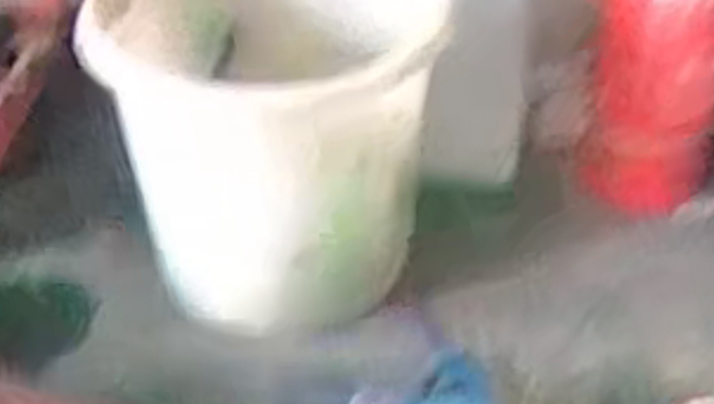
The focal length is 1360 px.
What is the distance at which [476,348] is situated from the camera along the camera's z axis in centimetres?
130.2

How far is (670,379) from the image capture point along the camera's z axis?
1281mm

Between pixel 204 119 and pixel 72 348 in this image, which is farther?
pixel 72 348

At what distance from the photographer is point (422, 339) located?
1275mm

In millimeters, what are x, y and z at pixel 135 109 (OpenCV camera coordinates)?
(-199, -83, 1217)

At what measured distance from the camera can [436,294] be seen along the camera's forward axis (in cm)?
131.8

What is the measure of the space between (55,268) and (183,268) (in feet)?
0.44

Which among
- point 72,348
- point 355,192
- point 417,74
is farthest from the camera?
point 72,348

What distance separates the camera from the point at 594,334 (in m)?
1.33

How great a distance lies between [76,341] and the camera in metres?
1.35

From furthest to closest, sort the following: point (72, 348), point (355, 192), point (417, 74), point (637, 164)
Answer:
point (637, 164) → point (72, 348) → point (355, 192) → point (417, 74)

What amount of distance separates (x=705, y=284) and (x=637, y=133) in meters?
0.20

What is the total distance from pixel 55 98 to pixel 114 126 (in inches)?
2.52

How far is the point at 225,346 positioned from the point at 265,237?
0.12 metres

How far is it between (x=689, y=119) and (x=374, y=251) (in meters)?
0.42

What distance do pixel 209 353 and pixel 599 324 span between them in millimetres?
378

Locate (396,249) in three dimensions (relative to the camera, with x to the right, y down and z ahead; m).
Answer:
(0.035, 0.043, 1.241)

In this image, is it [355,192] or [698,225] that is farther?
[698,225]

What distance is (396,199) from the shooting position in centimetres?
120.6

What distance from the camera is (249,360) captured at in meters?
1.29

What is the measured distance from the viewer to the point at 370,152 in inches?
46.10

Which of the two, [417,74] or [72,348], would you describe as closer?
[417,74]

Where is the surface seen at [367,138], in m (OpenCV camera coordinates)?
(0.009, -0.054, 1.158)
